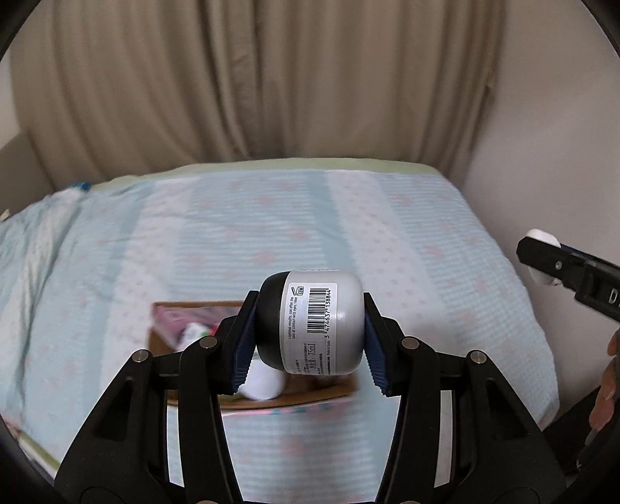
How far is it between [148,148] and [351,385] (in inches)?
37.88

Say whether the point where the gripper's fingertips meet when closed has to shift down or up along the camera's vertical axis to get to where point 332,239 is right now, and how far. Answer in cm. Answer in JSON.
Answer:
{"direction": "up", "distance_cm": 3.5}

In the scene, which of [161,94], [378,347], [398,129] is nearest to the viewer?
[378,347]

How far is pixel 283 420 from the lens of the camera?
1.003ft

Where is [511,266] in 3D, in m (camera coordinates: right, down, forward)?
(0.618, 0.084, 0.544)

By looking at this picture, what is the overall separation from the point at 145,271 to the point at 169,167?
496 millimetres

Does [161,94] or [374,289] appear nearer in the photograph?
[374,289]

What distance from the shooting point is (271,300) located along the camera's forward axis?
10.1 cm

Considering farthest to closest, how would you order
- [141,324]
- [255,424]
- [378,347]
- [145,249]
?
[145,249]
[141,324]
[255,424]
[378,347]

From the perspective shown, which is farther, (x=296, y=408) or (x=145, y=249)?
(x=145, y=249)

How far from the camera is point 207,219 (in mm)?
597

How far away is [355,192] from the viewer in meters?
0.704

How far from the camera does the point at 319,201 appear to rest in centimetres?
67.0

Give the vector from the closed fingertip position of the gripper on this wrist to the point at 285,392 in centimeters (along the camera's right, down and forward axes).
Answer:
(-4.2, 21.9, 20.8)

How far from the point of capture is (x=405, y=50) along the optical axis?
22.12 inches

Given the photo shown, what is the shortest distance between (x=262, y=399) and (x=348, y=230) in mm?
441

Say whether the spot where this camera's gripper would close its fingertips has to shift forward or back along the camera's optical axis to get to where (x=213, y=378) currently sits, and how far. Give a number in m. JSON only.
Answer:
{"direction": "back", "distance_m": 0.069}

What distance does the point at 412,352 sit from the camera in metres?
0.069

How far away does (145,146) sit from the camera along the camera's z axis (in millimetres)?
701

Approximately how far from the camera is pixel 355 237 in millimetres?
589

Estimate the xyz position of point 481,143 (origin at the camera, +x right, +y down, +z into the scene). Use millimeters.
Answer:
(708, -396, 749)

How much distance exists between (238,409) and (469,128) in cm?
109.3

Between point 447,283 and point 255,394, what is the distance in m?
0.479

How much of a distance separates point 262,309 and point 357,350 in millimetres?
45

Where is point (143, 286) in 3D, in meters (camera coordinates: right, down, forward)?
(-0.382, 0.108, 0.444)

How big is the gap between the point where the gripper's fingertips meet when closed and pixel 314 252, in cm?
41.8

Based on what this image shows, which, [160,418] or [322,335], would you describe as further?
[322,335]
